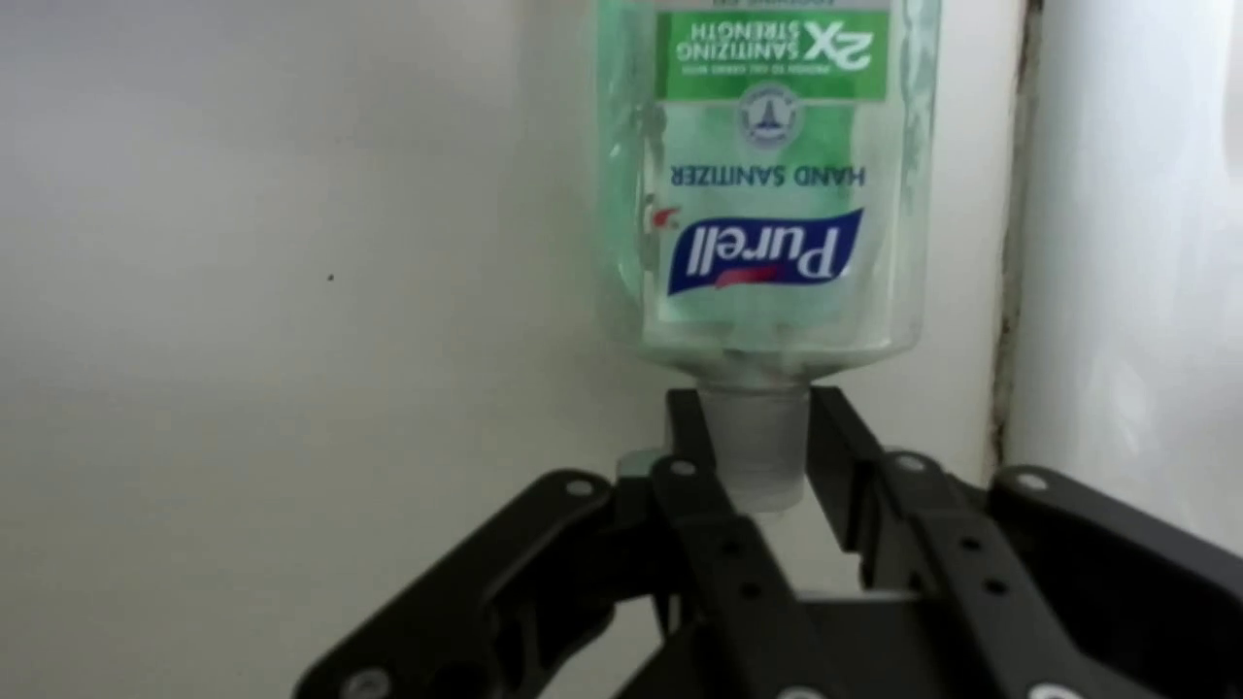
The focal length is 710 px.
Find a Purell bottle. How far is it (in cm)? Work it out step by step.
Location: (767, 193)
Opposite edges: (605, 258), (924, 258)
Size in pixels = 924 − 605 = 319 px
Physical size ≈ 6.5 cm
Distance = focal length × physical size / size in pixels = 710 × 6.5 / 319 = 14.5 cm
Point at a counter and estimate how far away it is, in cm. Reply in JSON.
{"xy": [290, 341], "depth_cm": 19.9}
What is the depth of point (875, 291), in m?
0.139
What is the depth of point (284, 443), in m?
0.203
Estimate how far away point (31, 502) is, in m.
0.209
